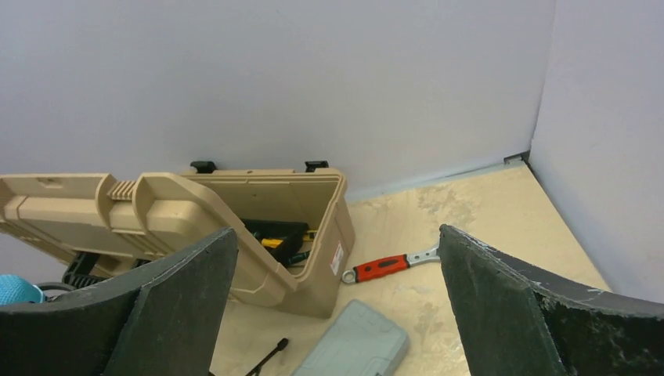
The back wall @ (274, 78) and the point at (554, 280) differ in depth, and the closer of them is the point at (554, 280).
Of the two, the point at (475, 83) and the point at (105, 330), the one nearest the camera is the point at (105, 330).
Judging by eye, the point at (398, 84) is 0.644 m from the camera.
Of the point at (391, 270) and the point at (470, 323), the more remote from the camera is the point at (391, 270).
